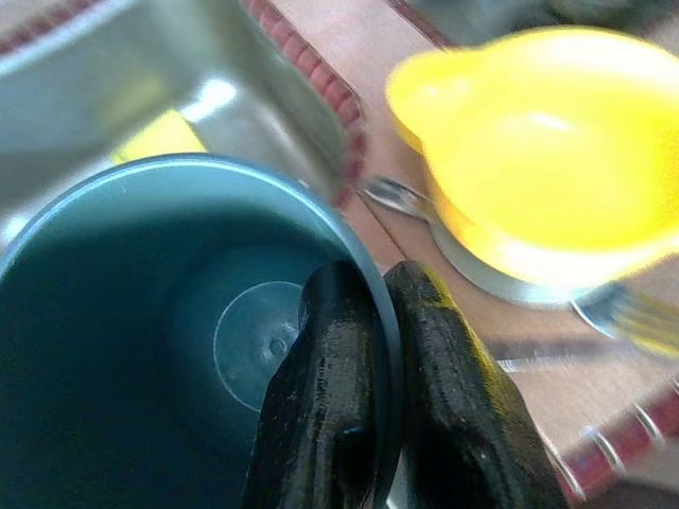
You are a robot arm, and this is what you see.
Question: Depth ordering question: the spot at pixel (280, 208) in front of the spot at pixel (179, 284) relative to the camera? (Y/N)
Answer: Y

Question: For this photo, is the spot at pixel (232, 433) or the spot at pixel (471, 121) closer to the camera?
Answer: the spot at pixel (232, 433)

Question: Calculate the distance from the spot at pixel (471, 121) to the spot at pixel (179, 284).
Answer: 0.157 metres

Question: What's the range from the camera to the spot at pixel (275, 284)?
Answer: 0.121 metres

Question: How far away from the viewer does the spot at pixel (222, 60) sit?
Answer: 0.453 metres

